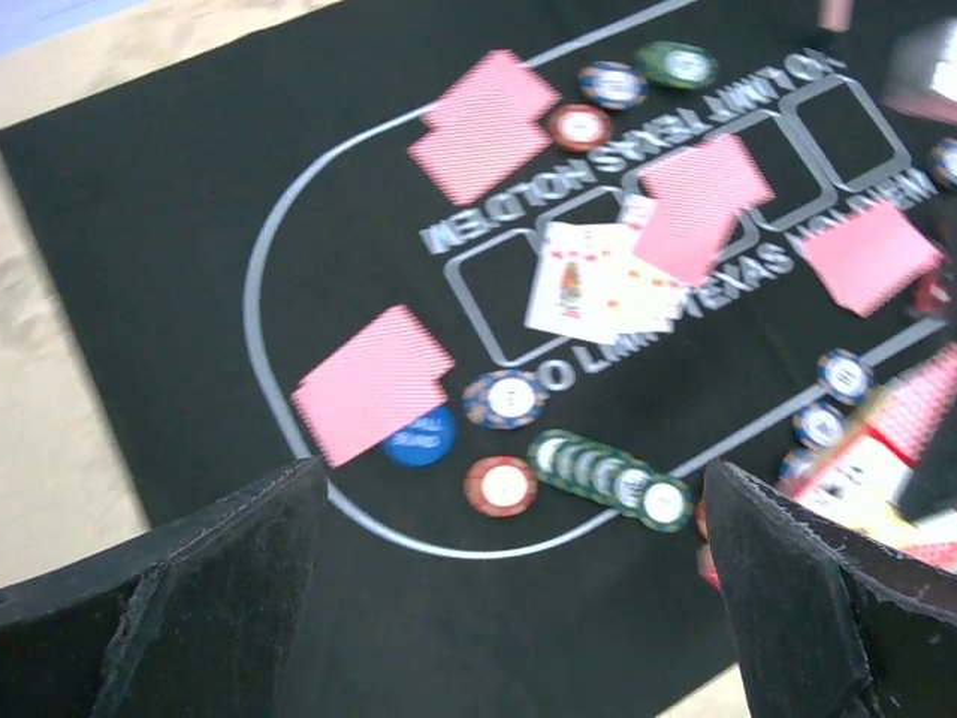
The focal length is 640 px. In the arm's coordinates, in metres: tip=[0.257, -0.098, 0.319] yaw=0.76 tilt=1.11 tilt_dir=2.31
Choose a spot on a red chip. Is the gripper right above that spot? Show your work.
Red chip: pixel (500, 485)
Where the gripper would land: (506, 514)
Gap right in the picture ≈ -0.005 m
Gap up in the picture ≈ 0.019 m
Picture right, in the arm's axes = (cos(yaw), sin(yaw)) = (cos(0.76), sin(0.76)) = (0.725, 0.689)
Picture up, in the arm's axes = (-sin(yaw), cos(yaw)) = (-0.689, 0.725)
Move = gap right · picture right + gap up · picture up = -0.005 · (0.725, 0.689) + 0.019 · (-0.689, 0.725) = (-0.017, 0.010) m
Goal = tip + move = (0.257, -0.098) + (-0.017, 0.010) = (0.240, -0.088) m
Length of the move = √((-0.017)² + 0.010²) = 0.01972 m
Lined up (within 0.02 m)? 0.01972 < 0.02, so yes
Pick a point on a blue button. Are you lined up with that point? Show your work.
Blue button: pixel (417, 448)
Where the gripper would land: (506, 514)
Gap right in the picture ≈ -0.063 m
Gap up in the picture ≈ 0.044 m
Picture right, in the arm's axes = (cos(yaw), sin(yaw)) = (cos(0.76), sin(0.76)) = (0.725, 0.689)
Picture up, in the arm's axes = (-sin(yaw), cos(yaw)) = (-0.689, 0.725)
Move = gap right · picture right + gap up · picture up = -0.063 · (0.725, 0.689) + 0.044 · (-0.689, 0.725) = (-0.076, -0.012) m
Goal = tip + move = (0.257, -0.098) + (-0.076, -0.012) = (0.181, -0.110) m
Length of the move = √((-0.076)² + (-0.012)²) = 0.077 m
Lined up (within 0.02 m)? 0.077 ≥ 0.02, so no
